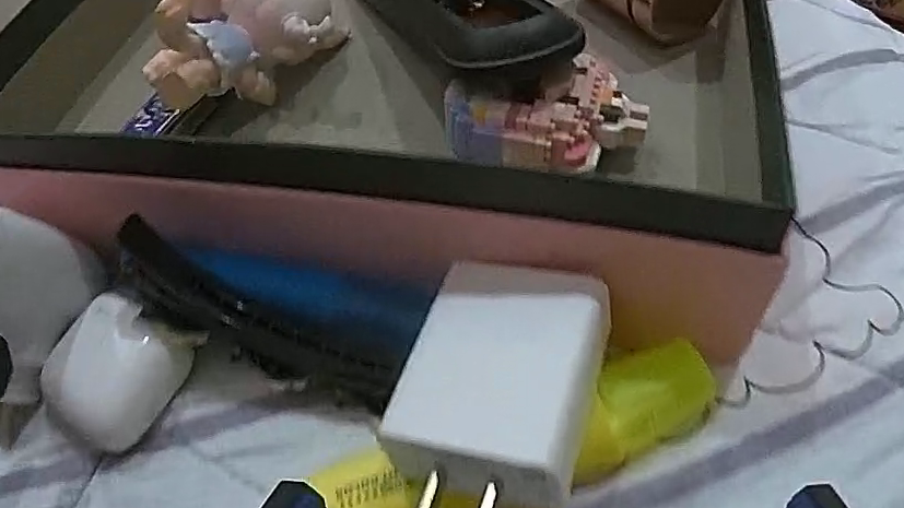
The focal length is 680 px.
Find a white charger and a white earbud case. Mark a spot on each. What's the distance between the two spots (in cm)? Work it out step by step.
White charger: pixel (504, 382), depth ≈ 13.8 cm
White earbud case: pixel (117, 370), depth ≈ 15.3 cm
Gap across the image ≈ 10.6 cm
Depth gap = 15.3 - 13.8 = 1.5 cm
Straight-line distance = √(gap across the image² + depth gap²) = √(10.6² + 1.5²) = 10.7 cm
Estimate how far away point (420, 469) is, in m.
0.14
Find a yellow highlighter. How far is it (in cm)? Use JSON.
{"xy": [652, 403], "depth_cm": 16.0}
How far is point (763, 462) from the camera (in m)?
0.16
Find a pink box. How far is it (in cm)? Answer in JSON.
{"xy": [344, 224], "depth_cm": 15.5}
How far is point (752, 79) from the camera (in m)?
0.18
